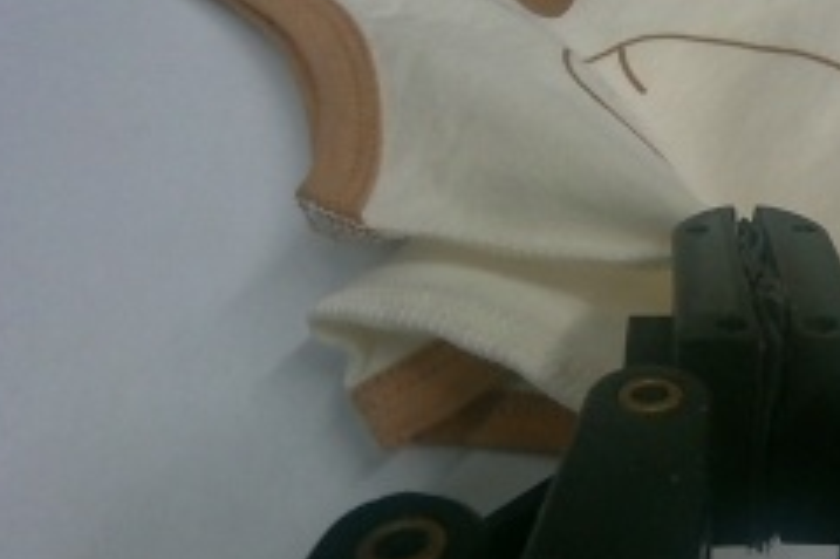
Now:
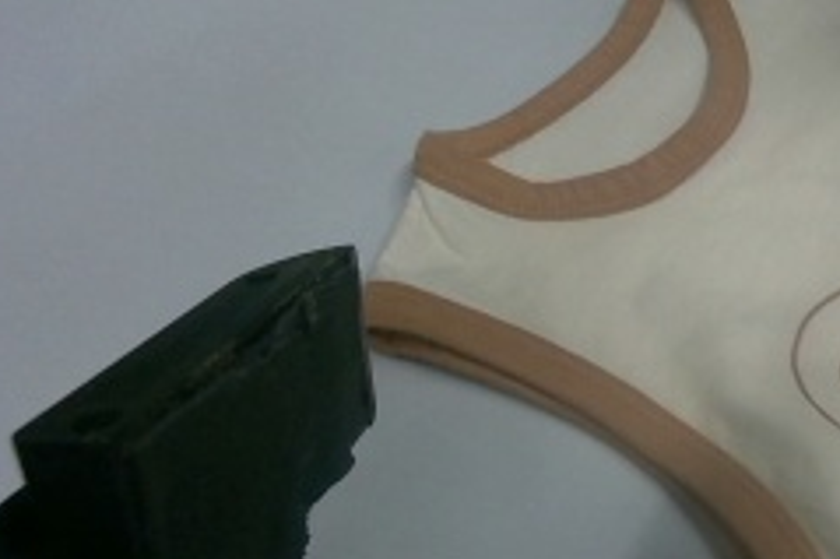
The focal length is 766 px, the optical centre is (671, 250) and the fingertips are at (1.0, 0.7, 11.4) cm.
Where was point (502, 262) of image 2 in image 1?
out of view
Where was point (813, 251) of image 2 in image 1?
out of view
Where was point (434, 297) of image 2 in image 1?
out of view
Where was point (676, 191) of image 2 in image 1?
out of view
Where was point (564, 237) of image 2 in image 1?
out of view
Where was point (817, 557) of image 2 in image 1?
[374, 84]
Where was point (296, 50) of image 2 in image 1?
out of view
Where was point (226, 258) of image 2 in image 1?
out of view
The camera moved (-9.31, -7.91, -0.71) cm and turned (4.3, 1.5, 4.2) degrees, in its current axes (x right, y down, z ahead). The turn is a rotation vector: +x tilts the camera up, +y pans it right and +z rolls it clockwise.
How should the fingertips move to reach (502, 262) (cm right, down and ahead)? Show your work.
In image 1: out of view, so can't triangulate
Estimated depth: about 19.9 cm
Right of the camera = (x - centre x) * depth / focal length = (502 - 671) * 19.9 / 766 = -4.4 cm
Down from the camera = (y - centre y) * depth / focal length = (262 - 250) * 19.9 / 766 = 0.3 cm
Offset = (right, down, depth) - fingertips = (-4.4, 0.3, 19.9) - (1.0, 0.7, 11.4) = (-5.4, -0.4, 8.5) cm
Would the fingertips close on that exact spot? no
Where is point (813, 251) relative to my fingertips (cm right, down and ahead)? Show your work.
In image 1: out of view, so can't triangulate
Estimated depth: about 21.0 cm
Right of the camera = (x - centre x) * depth / focal length = (813 - 671) * 21.0 / 766 = 3.9 cm
Down from the camera = (y - centre y) * depth / focal length = (251 - 250) * 21.0 / 766 = 0.0 cm
Offset = (right, down, depth) - fingertips = (3.9, 0.0, 21.0) - (1.0, 0.7, 11.4) = (2.9, -0.7, 9.6) cm
Would the fingertips close on that exact spot? no
